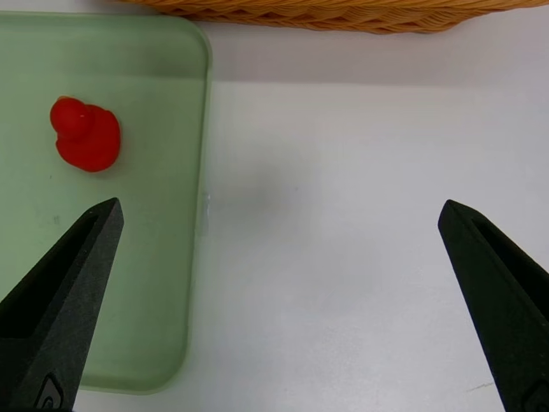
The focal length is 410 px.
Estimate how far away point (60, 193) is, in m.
0.30
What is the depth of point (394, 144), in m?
0.30
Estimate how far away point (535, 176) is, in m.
0.29
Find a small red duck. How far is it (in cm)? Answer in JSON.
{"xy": [85, 125], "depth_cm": 27.1}
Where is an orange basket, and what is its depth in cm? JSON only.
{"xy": [383, 20], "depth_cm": 27.6}
